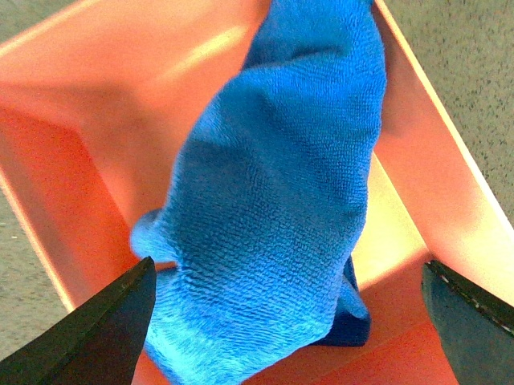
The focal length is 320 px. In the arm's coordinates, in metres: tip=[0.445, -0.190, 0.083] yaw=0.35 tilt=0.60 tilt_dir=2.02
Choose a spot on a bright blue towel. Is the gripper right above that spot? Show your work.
Bright blue towel: at (273, 208)
Going straight down, the gripper lands at: (280, 251)
Error right in the picture ≈ -0.003 m
Error up in the picture ≈ 0.020 m
Picture right, in the arm's axes = (cos(yaw), sin(yaw)) = (cos(0.35), sin(0.35)) = (0.939, 0.343)
Picture up, in the arm's axes = (-sin(yaw), cos(yaw)) = (-0.343, 0.939)
Move = error right × picture right + error up × picture up = -0.003 × (0.939, 0.343) + 0.020 × (-0.343, 0.939) = (-0.010, 0.018) m
New position = tip + move = (0.445, -0.190) + (-0.010, 0.018) = (0.435, -0.172) m
Length of the move = √((-0.010)² + 0.018²) = 0.021 m
Lined up (within 0.02 m)? 0.021 ≥ 0.02, so no
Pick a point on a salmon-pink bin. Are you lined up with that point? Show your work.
Salmon-pink bin: at (97, 120)
Going straight down, the gripper lands at: (280, 251)
Error right in the picture ≈ -0.171 m
Error up in the picture ≈ 0.105 m
Picture right, in the arm's axes = (cos(yaw), sin(yaw)) = (cos(0.35), sin(0.35)) = (0.939, 0.343)
Picture up, in the arm's axes = (-sin(yaw), cos(yaw)) = (-0.343, 0.939)
Move = error right × picture right + error up × picture up = -0.171 × (0.939, 0.343) + 0.105 × (-0.343, 0.939) = (-0.197, 0.040) m
New position = tip + move = (0.445, -0.190) + (-0.197, 0.040) = (0.248, -0.150) m
Length of the move = √((-0.197)² + 0.040²) = 0.201 m
Lined up (within 0.02 m)? 0.201 ≥ 0.02, so no
